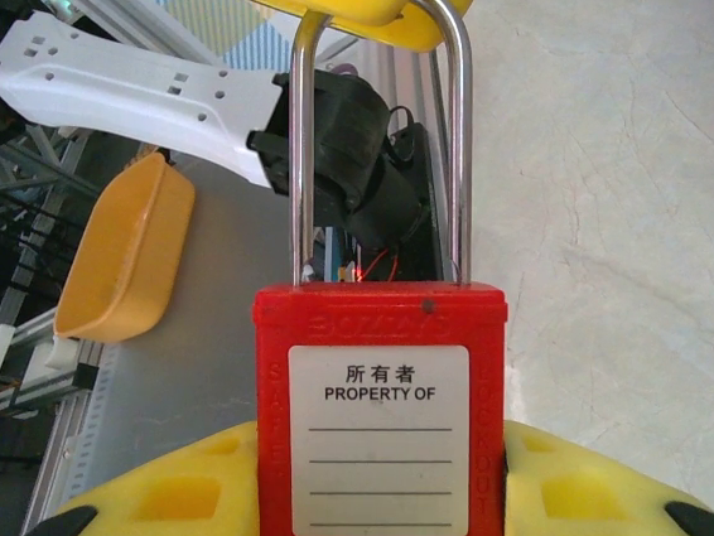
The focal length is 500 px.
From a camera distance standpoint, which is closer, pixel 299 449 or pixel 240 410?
pixel 299 449

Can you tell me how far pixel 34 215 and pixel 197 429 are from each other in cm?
314.9

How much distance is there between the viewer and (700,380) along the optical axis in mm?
243

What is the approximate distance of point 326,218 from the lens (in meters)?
0.35

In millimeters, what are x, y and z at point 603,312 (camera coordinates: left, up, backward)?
(-145, -26, -287)

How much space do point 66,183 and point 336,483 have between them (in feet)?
11.93

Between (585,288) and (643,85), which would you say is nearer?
(585,288)

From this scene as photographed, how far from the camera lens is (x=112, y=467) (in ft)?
1.73

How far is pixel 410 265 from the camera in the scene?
38.5cm

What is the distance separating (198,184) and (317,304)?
661mm

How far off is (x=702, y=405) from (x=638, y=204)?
0.12 meters

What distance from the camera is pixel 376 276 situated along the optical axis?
0.40 m

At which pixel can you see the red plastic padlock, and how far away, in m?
[379,430], 0.074 m

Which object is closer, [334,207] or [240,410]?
[334,207]

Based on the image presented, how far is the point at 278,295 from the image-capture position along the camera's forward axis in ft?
0.24

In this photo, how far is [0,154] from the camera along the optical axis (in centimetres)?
301.6

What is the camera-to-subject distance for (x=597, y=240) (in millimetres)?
308

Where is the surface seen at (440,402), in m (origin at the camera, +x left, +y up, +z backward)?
(-0.012, -0.020, -0.073)
